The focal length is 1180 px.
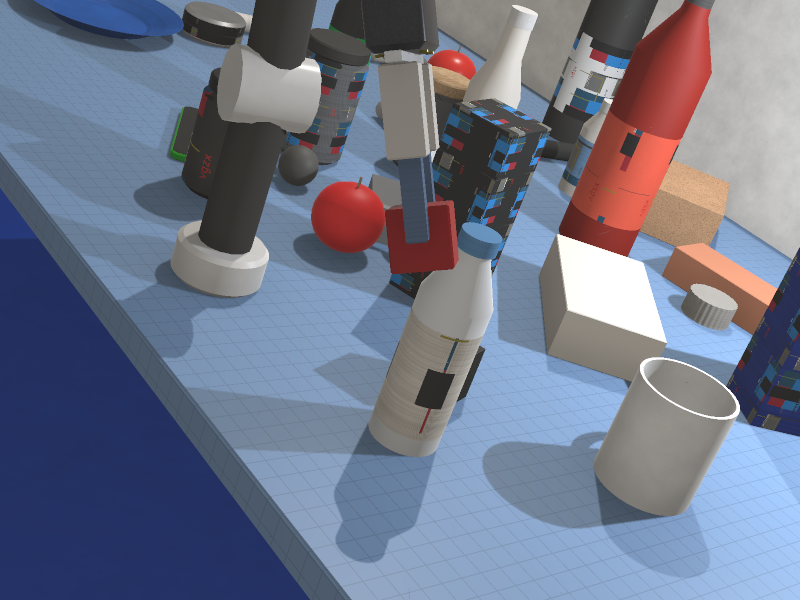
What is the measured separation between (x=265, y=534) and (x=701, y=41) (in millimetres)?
770

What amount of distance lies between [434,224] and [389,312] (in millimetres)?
409

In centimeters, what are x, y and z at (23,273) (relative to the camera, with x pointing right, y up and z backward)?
(-87.2, 6.1, -273.7)

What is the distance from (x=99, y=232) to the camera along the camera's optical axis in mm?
1024

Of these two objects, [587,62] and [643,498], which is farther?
[587,62]

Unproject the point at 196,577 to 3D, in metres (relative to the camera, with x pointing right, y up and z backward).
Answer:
(-0.352, -0.481, -2.047)

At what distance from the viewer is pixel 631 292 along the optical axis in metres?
1.162

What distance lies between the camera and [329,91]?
1.282 m

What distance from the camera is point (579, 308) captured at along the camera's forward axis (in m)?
1.087

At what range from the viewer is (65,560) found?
6.501 ft

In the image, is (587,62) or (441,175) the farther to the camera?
(587,62)

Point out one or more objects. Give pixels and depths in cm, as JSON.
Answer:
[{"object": "plate", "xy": [117, 17], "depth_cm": 154.9}]

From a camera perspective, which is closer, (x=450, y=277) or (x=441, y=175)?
(x=450, y=277)

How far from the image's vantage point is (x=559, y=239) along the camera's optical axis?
1.226 m

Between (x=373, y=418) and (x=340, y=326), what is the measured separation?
0.151m

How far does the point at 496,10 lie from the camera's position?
1990 mm

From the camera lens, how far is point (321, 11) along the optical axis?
1.936 m

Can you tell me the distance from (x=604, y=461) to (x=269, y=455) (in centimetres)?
27.5
